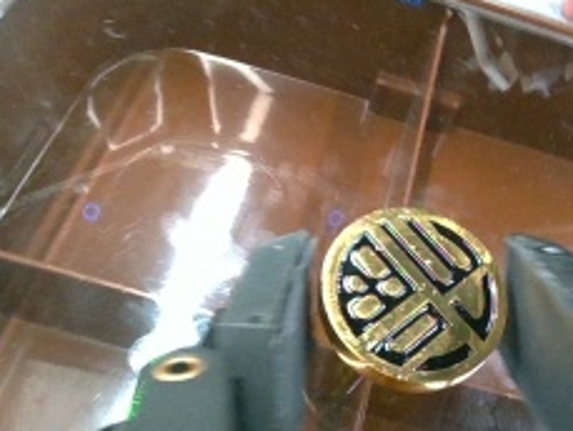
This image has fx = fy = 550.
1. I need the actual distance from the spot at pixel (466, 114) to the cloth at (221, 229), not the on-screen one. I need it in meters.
No cloth visible
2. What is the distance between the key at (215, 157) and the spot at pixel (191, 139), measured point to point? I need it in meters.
No key visible
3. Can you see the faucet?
No
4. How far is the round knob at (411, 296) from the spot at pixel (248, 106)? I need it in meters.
0.146 m
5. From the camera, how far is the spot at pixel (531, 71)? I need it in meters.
0.190 m
